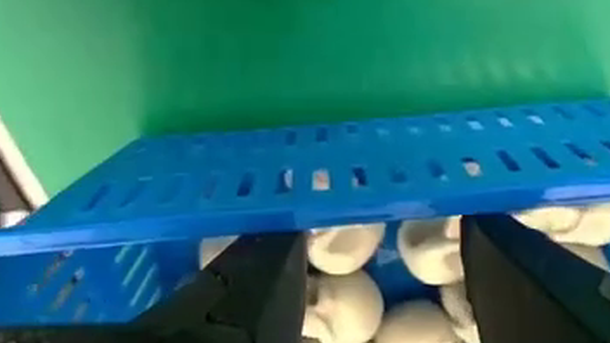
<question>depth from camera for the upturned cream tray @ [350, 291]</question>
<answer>Not in the image</answer>
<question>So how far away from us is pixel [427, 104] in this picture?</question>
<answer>138mm</answer>
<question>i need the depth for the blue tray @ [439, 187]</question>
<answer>94mm</answer>
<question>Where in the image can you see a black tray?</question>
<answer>Not found</answer>
